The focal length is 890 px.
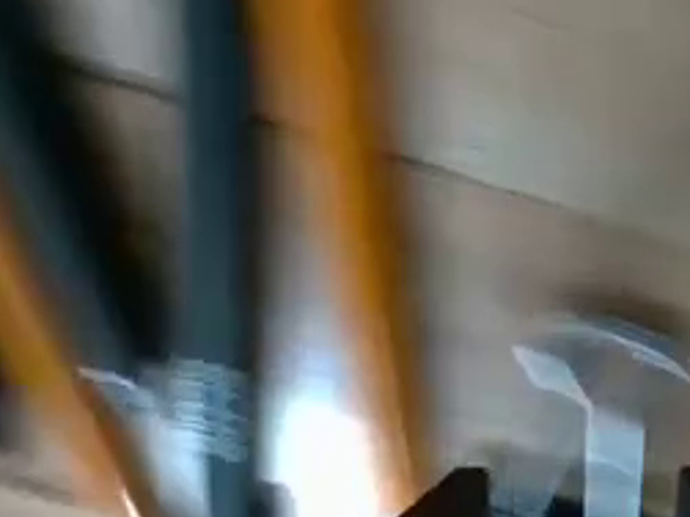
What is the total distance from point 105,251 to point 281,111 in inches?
1.45

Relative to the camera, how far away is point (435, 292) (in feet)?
0.374

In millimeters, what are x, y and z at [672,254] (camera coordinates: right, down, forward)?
(38, -1, 99)

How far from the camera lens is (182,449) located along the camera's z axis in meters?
0.145

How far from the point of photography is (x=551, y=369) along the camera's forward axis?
0.115 metres

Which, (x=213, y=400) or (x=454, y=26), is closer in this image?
(x=454, y=26)

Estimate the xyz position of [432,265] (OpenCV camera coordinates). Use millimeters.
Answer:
(11, 1, 112)

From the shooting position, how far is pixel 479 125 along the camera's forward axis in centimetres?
9.7

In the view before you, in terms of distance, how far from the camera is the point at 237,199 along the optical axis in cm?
11.2

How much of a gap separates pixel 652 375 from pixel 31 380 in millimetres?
96

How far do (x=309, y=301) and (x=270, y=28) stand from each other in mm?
38

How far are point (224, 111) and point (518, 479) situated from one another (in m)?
0.067

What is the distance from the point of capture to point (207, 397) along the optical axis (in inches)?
5.28

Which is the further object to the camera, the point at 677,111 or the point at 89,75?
the point at 89,75

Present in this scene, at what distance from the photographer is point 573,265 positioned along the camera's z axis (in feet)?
0.342

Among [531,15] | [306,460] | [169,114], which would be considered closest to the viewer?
[531,15]

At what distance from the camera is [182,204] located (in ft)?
0.380
